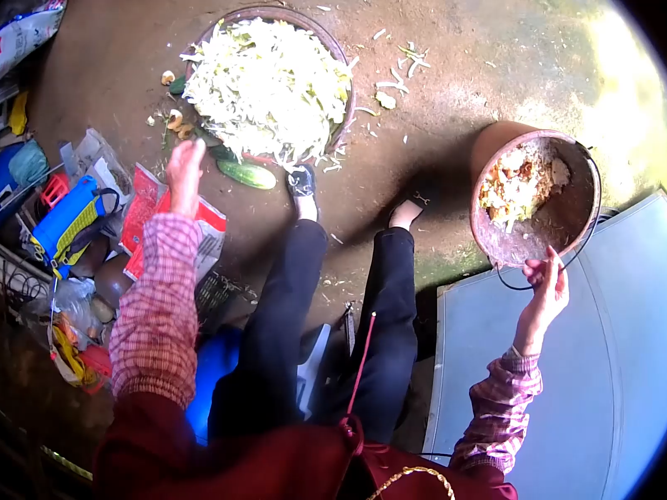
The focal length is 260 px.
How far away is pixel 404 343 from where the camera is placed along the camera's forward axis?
0.447 m

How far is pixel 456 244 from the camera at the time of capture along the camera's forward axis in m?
0.796

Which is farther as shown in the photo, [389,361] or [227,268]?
[227,268]

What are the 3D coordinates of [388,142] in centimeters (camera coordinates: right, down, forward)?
(15.2, -28.4, 63.5)

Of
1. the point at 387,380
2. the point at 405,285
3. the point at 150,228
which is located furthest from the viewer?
the point at 405,285

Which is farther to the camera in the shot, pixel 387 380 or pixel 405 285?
pixel 405 285

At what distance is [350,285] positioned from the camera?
1078 millimetres

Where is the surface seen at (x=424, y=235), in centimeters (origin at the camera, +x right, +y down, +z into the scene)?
(29.8, -4.8, 81.1)

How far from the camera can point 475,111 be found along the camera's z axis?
498mm

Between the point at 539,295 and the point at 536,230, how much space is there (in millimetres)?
334

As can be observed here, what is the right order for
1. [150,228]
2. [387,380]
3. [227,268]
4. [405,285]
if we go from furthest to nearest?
[227,268] > [405,285] > [387,380] > [150,228]

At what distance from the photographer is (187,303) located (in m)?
0.307

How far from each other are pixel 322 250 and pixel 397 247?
215 mm

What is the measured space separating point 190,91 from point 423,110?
1.703 feet

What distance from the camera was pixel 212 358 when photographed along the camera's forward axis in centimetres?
122.3

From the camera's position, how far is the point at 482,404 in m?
0.300

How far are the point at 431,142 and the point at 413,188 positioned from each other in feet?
0.507

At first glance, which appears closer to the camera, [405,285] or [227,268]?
[405,285]

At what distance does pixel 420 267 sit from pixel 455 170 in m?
0.380

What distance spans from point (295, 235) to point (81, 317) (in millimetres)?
1393

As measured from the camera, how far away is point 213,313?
1219 mm

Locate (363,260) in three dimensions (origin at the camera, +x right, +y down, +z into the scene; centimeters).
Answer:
(11.2, 4.0, 96.7)

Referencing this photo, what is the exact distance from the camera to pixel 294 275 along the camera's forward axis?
601 millimetres
